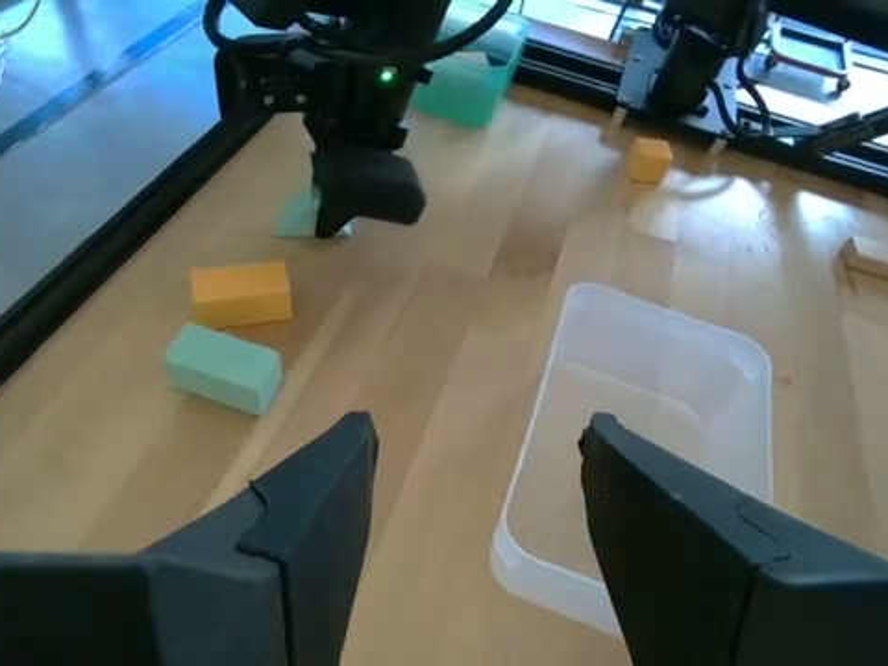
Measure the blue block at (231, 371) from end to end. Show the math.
True size ~ 6.9 cm
Edge pixels: (166, 350), (279, 387)
Apparent size = sqrt((279 - 166)**2 + (387 - 350)**2) = 119 px
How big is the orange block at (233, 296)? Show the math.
True size ~ 6.1 cm
Edge pixels: (193, 300), (289, 291)
Apparent size = sqrt((289 - 193)**2 + (300 - 291)**2) = 96 px
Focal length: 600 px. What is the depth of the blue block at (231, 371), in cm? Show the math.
Distance = focal length * true size / apparent size = 600 * 6.9 / 119 = 34.8 cm
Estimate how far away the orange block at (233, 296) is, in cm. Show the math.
Distance = focal length * true size / apparent size = 600 * 6.1 / 96 = 38.1 cm
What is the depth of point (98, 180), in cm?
181.3
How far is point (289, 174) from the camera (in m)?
0.520
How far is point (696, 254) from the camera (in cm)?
53.1
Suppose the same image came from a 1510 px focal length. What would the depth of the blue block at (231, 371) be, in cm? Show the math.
Distance = focal length * true size / apparent size = 1510 * 6.9 / 119 = 87.6 cm
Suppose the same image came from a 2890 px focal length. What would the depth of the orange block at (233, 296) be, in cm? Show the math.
Distance = focal length * true size / apparent size = 2890 * 6.1 / 96 = 183.6 cm
